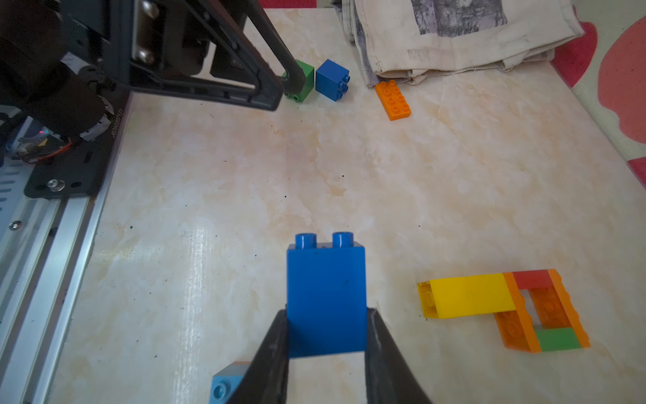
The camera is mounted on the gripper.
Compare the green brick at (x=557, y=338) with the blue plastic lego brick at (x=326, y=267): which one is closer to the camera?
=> blue plastic lego brick
